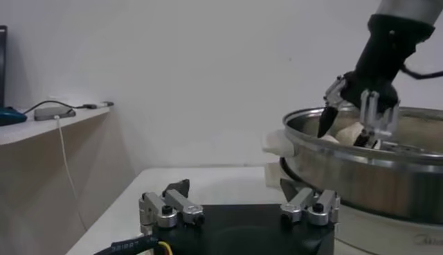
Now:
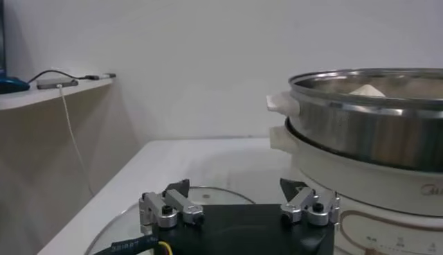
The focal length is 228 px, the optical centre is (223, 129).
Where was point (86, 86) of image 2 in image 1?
[83, 116]
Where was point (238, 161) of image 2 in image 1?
[234, 192]
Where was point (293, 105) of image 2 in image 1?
[288, 146]
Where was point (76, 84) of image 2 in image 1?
[73, 114]
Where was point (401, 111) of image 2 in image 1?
[390, 163]
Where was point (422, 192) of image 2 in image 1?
[416, 241]
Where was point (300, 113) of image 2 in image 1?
[294, 155]
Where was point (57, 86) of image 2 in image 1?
[55, 117]
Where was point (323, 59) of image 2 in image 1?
[316, 90]
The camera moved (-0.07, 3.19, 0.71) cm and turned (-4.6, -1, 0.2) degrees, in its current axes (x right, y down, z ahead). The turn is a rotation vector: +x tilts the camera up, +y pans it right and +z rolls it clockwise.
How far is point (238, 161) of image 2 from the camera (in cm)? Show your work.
Match in image 1: (234, 192)
Lens distortion: small
Without the rotation = (234, 192) rotated by (4.6, 1, -0.2) degrees = (238, 173)
Disparity in y = 173 - 161 = 12 px
Pixels from centre = 173 - 129 = 44 px
Depth = (focal length * move down - pixels from centre * move ahead) / disparity = (228 * 3.19 - 44 * 0.71) / 12 = (727.32 - 31.24) / 12 = 696.08 / 12 = 58.0 cm
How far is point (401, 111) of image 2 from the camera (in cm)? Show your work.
Match in image 1: (390, 163)
Lens distortion: small
Without the rotation = (390, 163) rotated by (4.6, 1, -0.2) degrees = (395, 144)
Disparity in y = 144 - 111 = 33 px
Pixels from centre = 144 - 129 = 15 px
Depth = (focal length * move down - pixels from centre * move ahead) / disparity = (228 * 3.19 - 15 * 0.71) / 33 = (727.32 - 10.65) / 33 = 716.67 / 33 = 21.7 cm
